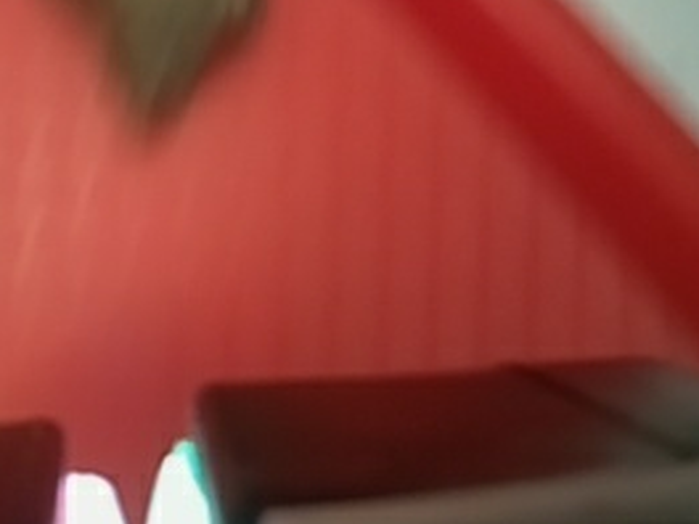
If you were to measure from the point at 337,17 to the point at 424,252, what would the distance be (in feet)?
0.140

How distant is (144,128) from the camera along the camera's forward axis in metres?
0.142

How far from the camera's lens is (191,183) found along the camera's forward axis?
144 mm

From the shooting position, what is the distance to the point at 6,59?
0.137 metres

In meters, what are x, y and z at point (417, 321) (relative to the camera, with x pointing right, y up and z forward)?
(0.011, -0.010, 0.153)

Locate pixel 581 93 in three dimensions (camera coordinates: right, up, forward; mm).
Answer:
(37, 27, 149)

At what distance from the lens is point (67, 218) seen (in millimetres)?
139

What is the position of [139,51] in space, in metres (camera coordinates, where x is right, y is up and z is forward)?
(-0.033, 0.034, 0.137)

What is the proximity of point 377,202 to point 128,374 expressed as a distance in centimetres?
5.1

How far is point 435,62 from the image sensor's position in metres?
0.154

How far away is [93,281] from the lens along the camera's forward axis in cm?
14.0

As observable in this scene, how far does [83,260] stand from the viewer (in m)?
0.140

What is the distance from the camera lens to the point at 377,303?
15.2 centimetres

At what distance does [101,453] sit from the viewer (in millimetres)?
139
